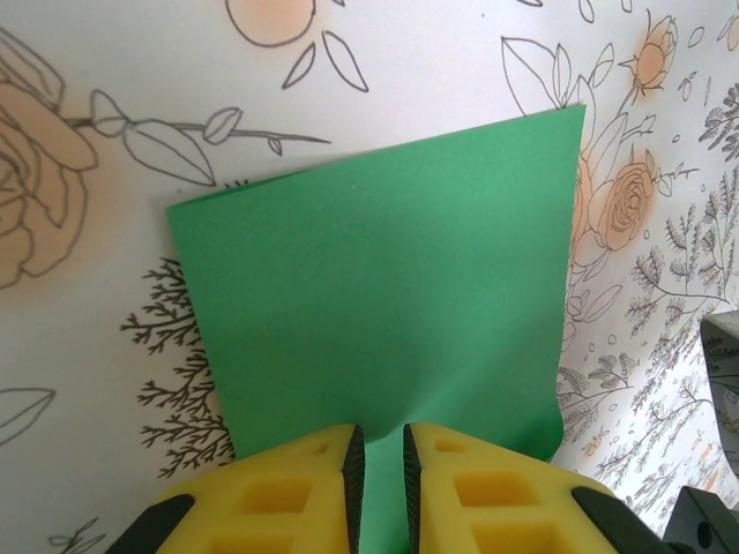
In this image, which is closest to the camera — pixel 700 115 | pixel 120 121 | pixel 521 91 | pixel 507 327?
pixel 120 121

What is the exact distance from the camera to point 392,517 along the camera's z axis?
0.110m

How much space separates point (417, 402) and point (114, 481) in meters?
0.060

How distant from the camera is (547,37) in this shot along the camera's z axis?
3.55 inches

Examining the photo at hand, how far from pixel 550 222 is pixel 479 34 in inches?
1.91

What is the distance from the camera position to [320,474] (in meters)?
0.068

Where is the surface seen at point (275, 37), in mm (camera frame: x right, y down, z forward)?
(-13, -32, 60)

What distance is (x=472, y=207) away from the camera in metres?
0.092

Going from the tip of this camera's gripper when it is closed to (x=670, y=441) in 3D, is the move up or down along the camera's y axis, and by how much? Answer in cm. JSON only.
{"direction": "down", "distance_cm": 5.3}

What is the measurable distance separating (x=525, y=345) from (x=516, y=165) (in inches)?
1.97

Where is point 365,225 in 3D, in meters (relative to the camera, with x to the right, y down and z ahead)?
(-0.001, -0.009, 0.078)

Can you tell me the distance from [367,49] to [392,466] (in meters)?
0.086

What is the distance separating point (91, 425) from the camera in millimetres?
62

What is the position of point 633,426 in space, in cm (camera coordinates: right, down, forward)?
(11.3, 6.5, 19.5)

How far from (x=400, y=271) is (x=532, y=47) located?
0.052 metres

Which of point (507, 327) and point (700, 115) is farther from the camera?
point (700, 115)

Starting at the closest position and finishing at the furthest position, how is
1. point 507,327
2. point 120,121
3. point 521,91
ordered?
point 120,121, point 521,91, point 507,327

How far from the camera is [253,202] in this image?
65mm

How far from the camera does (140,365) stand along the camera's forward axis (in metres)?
0.063

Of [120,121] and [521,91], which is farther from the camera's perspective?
[521,91]

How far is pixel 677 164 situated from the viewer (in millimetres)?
141

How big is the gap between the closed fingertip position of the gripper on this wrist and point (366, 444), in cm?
0.4

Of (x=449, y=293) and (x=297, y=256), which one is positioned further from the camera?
(x=449, y=293)

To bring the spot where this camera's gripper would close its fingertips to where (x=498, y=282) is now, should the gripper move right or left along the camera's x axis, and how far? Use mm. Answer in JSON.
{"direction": "right", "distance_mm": 27}

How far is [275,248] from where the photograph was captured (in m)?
0.069

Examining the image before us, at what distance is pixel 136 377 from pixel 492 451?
0.185 feet

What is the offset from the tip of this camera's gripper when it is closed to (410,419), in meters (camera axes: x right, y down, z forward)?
(0.007, -0.002, 0.008)
